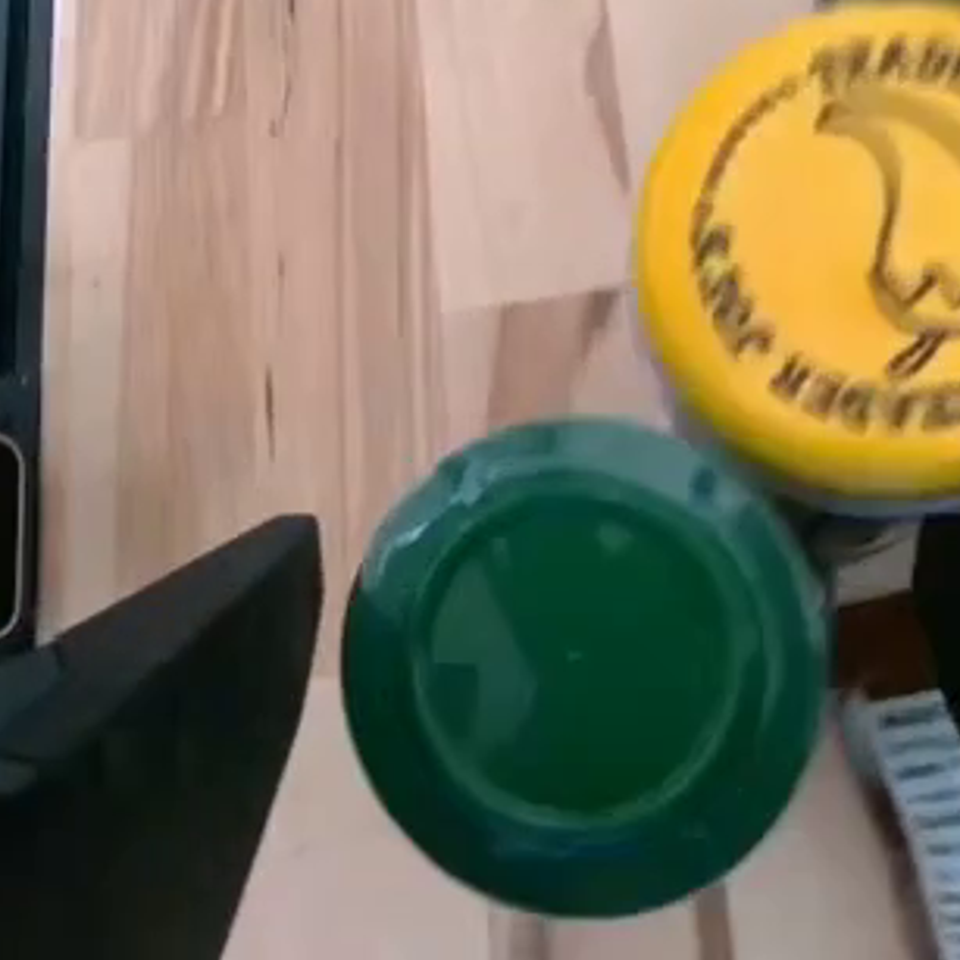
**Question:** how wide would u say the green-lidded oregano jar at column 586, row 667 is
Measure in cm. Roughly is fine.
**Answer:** 4 cm

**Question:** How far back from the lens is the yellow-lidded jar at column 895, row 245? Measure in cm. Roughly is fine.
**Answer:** 9 cm

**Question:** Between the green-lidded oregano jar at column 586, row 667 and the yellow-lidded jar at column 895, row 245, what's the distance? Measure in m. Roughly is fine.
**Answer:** 0.05 m

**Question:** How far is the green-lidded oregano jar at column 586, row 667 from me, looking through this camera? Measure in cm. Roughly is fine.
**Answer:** 9 cm

